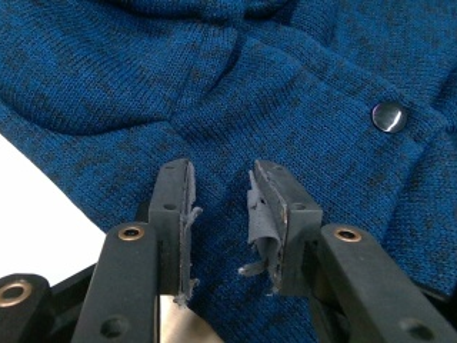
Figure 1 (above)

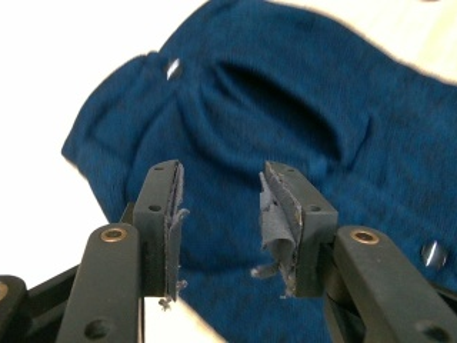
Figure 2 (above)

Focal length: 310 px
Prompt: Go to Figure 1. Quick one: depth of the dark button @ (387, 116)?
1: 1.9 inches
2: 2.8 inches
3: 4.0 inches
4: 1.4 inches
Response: 3

